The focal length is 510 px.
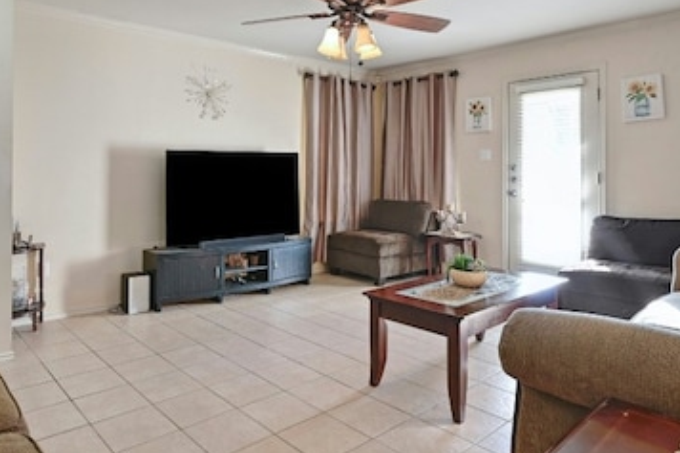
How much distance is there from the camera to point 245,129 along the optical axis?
491cm

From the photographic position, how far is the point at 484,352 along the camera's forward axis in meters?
3.44

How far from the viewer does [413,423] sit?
249cm

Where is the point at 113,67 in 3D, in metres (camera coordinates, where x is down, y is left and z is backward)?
(-1.33, 1.89, -3.90)

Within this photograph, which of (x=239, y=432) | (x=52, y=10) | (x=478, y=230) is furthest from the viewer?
(x=478, y=230)

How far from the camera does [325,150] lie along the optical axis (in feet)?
18.3

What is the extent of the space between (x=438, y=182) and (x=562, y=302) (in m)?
1.94

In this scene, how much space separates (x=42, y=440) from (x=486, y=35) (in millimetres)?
4479

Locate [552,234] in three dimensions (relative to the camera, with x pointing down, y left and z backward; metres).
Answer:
(0.03, -1.94, -4.98)

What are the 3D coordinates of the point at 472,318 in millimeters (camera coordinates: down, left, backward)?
(423, -624, -2606)

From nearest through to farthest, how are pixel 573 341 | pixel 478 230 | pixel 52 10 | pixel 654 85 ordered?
pixel 573 341, pixel 52 10, pixel 654 85, pixel 478 230

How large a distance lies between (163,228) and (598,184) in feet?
12.6

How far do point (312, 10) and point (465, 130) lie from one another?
239cm

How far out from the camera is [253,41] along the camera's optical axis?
179 inches

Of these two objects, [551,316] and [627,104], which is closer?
[551,316]

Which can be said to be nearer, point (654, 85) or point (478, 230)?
point (654, 85)

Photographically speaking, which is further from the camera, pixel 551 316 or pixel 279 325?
pixel 279 325

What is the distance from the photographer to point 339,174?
5669mm

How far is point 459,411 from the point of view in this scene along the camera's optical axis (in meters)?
2.52

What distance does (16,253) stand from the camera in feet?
11.0

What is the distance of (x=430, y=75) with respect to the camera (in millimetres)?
5555

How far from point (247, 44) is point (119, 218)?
6.70 ft

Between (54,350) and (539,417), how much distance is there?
284cm
